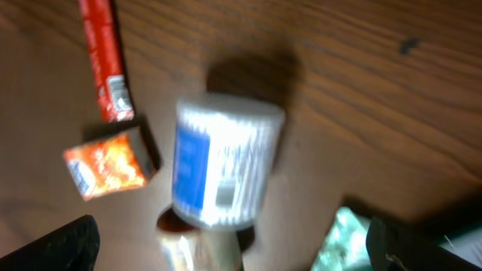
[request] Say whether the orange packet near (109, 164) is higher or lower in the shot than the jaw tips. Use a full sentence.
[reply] In the shot, the orange packet near (109, 164) appears higher than the jaw tips.
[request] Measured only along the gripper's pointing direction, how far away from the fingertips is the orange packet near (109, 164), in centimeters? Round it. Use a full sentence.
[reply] Looking down the gripper's axis, the fingertips are behind the orange packet near (109, 164) by 14 centimeters.
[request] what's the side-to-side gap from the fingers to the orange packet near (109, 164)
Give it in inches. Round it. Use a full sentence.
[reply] The left/right gap between the gripper fingers and the orange packet near (109, 164) measures 4 inches to the left.
